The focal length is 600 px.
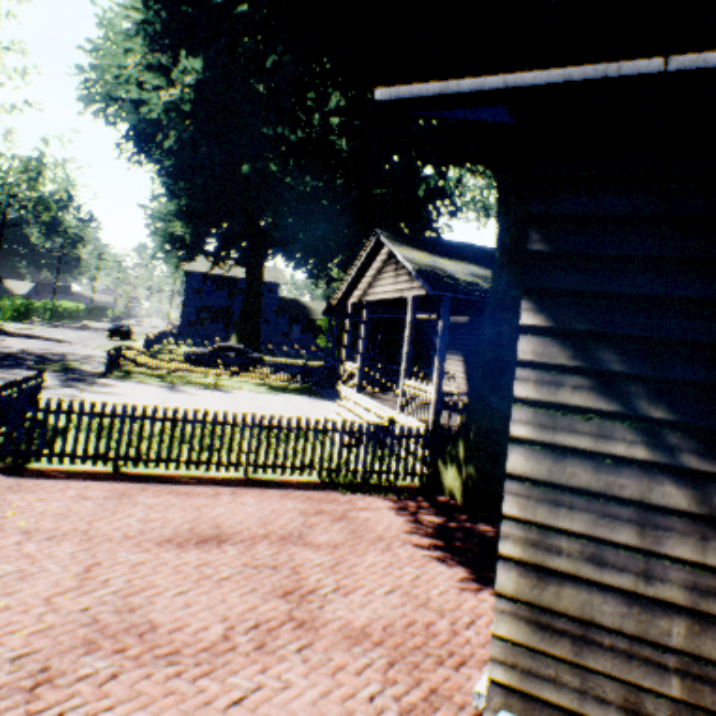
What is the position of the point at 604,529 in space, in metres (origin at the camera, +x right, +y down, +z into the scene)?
(1.41, 0.95, 3.53)

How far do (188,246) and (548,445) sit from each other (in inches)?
2013

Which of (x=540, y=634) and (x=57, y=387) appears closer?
(x=540, y=634)

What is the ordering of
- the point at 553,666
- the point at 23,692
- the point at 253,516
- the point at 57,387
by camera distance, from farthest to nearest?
the point at 57,387 → the point at 253,516 → the point at 23,692 → the point at 553,666

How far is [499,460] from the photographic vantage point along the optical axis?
11888 mm

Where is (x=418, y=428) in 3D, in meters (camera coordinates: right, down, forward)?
(1.41, 1.49, 13.82)

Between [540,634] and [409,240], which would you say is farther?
[409,240]

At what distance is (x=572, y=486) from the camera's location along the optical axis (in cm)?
362

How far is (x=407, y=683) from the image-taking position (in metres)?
6.06

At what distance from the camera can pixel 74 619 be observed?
6595 mm

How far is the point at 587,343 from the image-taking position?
3.57m

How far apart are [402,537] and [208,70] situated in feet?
32.0

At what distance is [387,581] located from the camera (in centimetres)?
836

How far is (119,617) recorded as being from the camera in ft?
22.1

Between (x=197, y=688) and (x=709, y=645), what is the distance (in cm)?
419

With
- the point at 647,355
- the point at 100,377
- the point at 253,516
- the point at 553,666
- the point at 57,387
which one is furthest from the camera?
the point at 100,377

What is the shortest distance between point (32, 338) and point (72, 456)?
41.1 meters

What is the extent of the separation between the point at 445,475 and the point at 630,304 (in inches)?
401

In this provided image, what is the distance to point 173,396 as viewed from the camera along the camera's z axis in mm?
23946

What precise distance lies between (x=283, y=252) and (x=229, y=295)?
597 inches

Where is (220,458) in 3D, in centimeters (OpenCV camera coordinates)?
(-277, 194, 1280)

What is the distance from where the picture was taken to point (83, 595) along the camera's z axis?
281 inches

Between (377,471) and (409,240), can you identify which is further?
(409,240)
